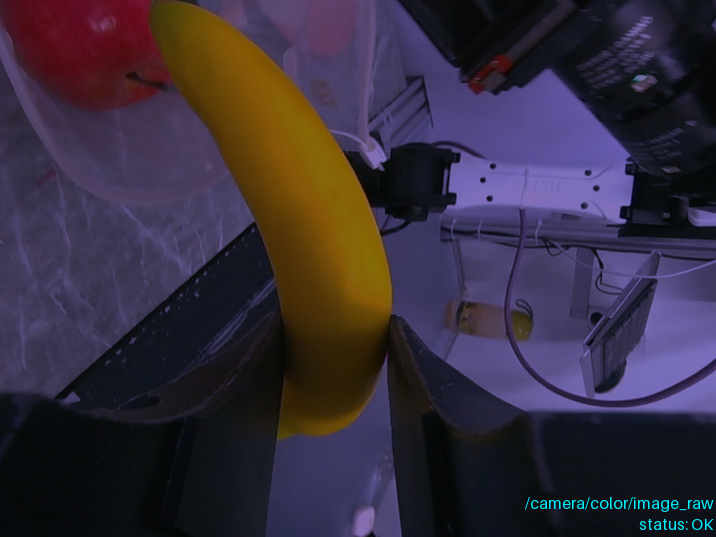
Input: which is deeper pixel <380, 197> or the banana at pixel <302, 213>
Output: pixel <380, 197>
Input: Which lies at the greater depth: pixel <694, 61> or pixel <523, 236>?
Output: pixel <523, 236>
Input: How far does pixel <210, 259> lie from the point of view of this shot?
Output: 0.417 m
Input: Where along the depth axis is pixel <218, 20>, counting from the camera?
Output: 0.132 m
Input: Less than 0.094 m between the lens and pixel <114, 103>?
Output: nope
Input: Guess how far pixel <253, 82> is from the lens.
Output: 0.125 m
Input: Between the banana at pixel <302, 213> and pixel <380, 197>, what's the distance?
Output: 0.426 m
